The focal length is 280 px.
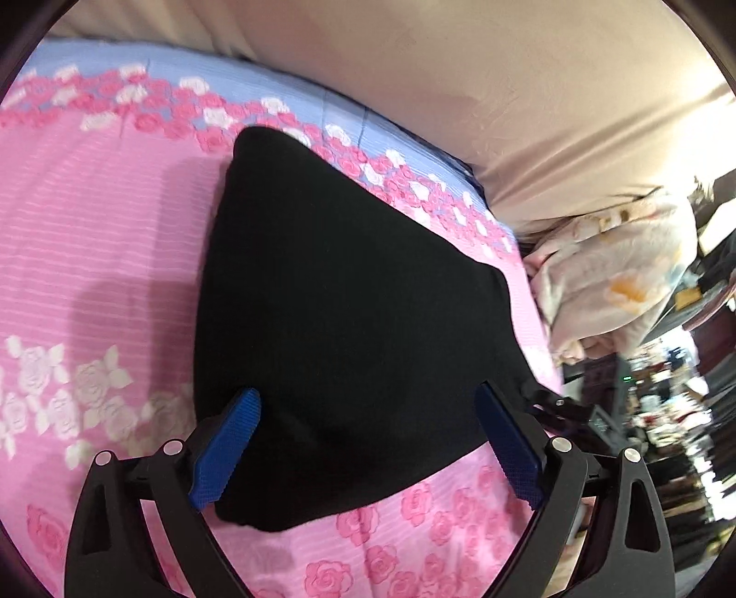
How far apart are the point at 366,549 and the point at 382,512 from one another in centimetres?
3.0

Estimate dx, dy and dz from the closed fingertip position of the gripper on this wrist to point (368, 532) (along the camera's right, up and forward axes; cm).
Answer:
(-0.1, -10.7, 1.0)

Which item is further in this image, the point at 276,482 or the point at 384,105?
the point at 384,105

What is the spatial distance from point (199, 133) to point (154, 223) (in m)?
0.110

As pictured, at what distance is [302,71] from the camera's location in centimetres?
27.3

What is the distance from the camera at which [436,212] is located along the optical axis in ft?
1.285

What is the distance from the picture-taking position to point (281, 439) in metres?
0.121

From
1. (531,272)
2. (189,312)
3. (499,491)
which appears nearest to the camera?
(189,312)

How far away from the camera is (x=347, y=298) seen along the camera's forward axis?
0.153 meters

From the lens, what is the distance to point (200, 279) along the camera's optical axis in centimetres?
14.5

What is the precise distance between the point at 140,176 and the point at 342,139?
0.253 meters

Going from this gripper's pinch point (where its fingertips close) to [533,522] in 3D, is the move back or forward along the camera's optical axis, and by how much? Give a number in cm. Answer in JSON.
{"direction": "back", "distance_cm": 8.7}

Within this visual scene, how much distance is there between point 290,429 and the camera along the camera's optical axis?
0.410ft

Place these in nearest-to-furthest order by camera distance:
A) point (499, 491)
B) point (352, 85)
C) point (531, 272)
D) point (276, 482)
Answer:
point (276, 482), point (499, 491), point (352, 85), point (531, 272)

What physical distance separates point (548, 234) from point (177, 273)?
760 millimetres

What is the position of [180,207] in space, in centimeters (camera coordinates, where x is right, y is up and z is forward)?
(-12.5, 6.7, 15.0)

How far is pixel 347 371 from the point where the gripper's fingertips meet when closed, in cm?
1.9

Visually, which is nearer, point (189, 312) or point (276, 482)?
point (276, 482)

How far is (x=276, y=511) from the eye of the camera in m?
0.107

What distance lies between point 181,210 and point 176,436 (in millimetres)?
137

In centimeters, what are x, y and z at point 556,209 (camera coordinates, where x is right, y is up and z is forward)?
(43.6, 23.2, 53.2)

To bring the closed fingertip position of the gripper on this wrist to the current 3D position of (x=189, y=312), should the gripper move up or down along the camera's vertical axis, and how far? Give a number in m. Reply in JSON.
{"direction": "up", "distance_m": 0.033}

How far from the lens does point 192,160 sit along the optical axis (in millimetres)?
166

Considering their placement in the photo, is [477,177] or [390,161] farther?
[477,177]

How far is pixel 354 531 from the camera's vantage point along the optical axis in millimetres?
135

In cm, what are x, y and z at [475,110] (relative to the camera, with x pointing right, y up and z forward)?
(15.1, 28.4, 31.4)

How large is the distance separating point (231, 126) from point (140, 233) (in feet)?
0.493
